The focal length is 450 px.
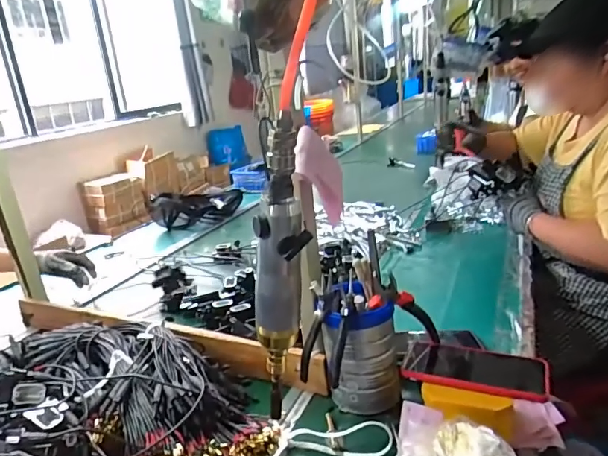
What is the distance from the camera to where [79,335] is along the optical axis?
0.707 m

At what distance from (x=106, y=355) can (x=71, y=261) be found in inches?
18.75

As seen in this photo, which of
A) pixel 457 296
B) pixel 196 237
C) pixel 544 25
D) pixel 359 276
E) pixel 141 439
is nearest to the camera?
pixel 141 439

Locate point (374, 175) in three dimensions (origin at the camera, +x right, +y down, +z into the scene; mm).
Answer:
(363, -274, 2390)

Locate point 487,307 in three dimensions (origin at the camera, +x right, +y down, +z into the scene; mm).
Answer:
(346, 151, 886)

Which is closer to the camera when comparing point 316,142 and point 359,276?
point 316,142

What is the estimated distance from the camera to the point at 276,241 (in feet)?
1.221

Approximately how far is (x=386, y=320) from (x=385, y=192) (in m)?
1.787

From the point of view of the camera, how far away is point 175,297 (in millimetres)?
961

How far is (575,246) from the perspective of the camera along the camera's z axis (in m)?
0.959

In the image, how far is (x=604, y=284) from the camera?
102.8 centimetres

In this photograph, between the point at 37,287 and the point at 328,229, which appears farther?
the point at 328,229

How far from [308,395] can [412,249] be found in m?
0.637

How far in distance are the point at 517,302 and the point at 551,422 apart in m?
0.336

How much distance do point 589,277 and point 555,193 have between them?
200mm

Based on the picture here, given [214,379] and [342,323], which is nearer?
[342,323]

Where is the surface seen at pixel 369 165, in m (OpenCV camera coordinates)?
(0.342, -0.327, 2.406)

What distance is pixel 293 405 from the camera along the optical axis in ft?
2.157

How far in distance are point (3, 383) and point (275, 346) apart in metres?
0.437

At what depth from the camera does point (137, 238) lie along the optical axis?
154.6cm

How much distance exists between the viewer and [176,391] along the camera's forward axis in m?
0.593

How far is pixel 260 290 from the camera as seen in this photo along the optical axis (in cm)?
39.5

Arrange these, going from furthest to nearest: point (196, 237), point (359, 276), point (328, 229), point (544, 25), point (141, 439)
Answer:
point (196, 237), point (328, 229), point (544, 25), point (359, 276), point (141, 439)
